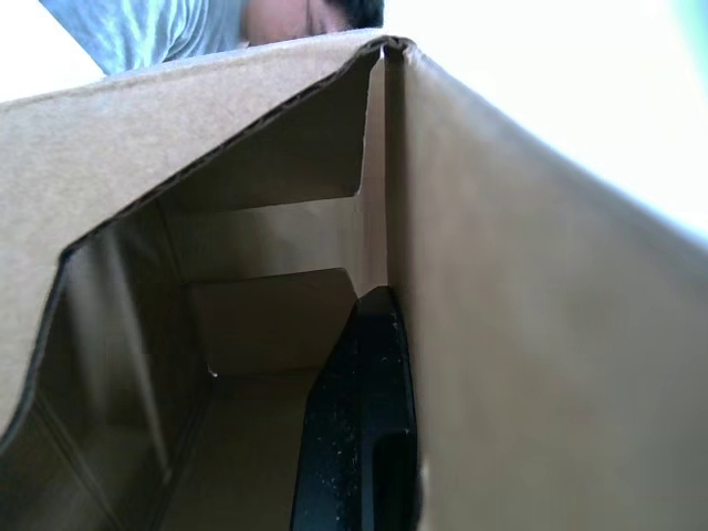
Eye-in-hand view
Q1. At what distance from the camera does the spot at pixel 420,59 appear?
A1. 6cm.

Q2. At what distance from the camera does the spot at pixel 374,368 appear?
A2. 6cm.

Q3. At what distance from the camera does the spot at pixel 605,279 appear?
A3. 4cm.

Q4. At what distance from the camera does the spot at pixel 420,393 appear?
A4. 7cm.

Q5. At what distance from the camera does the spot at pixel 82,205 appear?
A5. 5cm.

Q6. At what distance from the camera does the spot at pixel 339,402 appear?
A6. 6cm.

